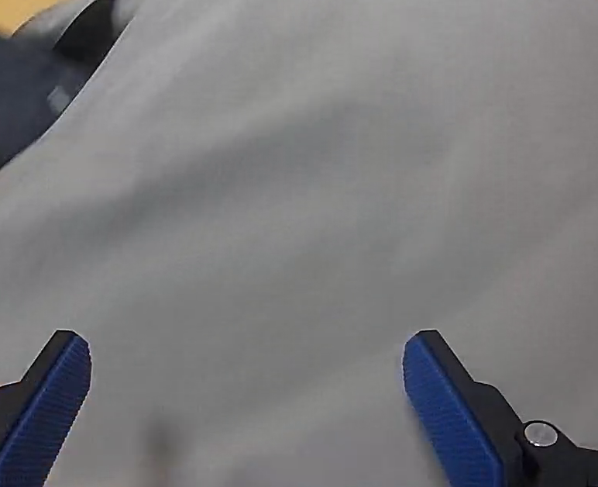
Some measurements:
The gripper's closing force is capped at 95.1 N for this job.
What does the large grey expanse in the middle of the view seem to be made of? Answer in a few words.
Thin woven fabric

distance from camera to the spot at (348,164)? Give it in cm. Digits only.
20.3

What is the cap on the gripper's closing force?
The closing force is capped at 95.1 N.

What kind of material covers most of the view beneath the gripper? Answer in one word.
Cloth

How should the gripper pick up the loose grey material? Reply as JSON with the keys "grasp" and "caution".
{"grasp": "pinch a raised fold between the two fingers", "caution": "lift slowly so it does not slip or snag"}

